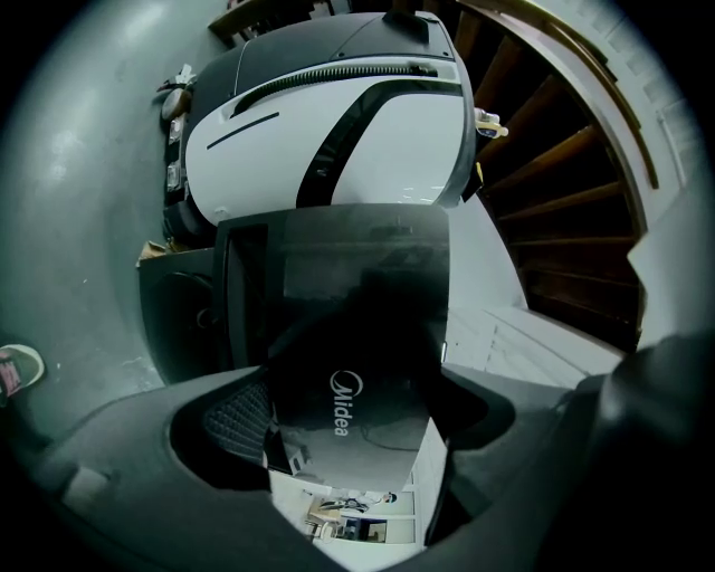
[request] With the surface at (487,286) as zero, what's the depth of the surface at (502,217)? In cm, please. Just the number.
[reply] -31.8
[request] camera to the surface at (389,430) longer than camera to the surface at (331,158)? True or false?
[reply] False
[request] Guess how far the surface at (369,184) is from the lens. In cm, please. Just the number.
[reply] 37.0
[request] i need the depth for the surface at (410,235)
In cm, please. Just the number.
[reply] 8.8
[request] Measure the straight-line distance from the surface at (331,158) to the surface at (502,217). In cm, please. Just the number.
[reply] 171.2
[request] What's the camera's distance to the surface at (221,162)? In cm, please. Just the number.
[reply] 29.0
